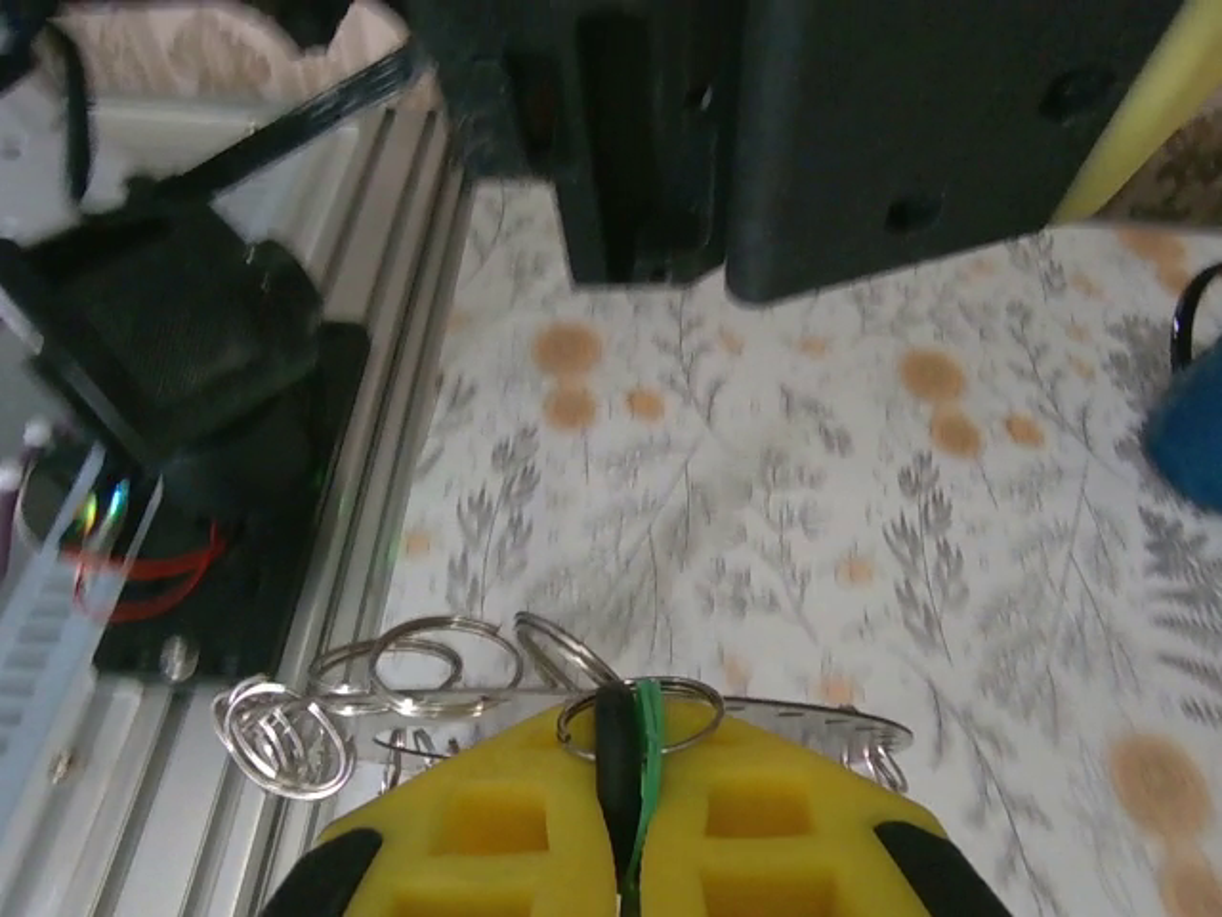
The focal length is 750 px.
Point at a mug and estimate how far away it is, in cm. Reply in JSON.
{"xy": [1180, 438], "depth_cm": 36.5}
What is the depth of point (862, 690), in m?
0.312
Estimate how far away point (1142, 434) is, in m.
0.397
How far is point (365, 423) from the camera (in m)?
0.375
